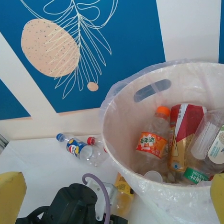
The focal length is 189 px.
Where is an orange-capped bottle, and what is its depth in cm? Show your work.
Position in the image: (154, 139)
Edges: (139, 139), (167, 141)
Span in the image = √((167 − 139)² + (141 − 139)²) = 28 px
True span ≈ 6.0 cm
Depth = focal length × true span ÷ span in the image = 189 × 6.0 ÷ 28 = 40.5 cm
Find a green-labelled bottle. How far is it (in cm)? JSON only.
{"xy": [218, 141], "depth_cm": 31.6}
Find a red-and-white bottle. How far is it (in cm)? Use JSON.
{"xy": [183, 126], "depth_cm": 37.5}
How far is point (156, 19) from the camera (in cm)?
41.8
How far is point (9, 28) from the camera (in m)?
0.497
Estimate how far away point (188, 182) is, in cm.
31.9
